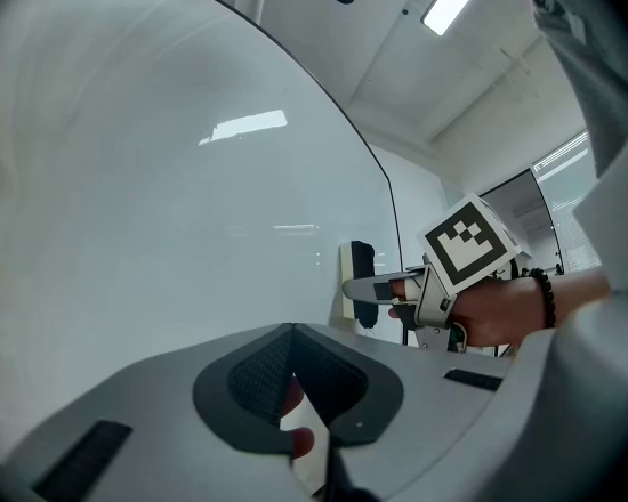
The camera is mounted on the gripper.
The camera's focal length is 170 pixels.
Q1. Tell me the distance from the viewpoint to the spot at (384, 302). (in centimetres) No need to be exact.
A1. It's 21 cm away.

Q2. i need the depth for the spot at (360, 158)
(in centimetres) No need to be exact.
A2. It's roughly 47 cm from the lens.

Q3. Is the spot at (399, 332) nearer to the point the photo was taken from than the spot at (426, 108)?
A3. yes

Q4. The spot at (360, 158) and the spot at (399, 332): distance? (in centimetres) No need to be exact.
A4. The distance is about 60 cm.

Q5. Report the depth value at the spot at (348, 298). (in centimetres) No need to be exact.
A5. I'd estimate 24 cm.

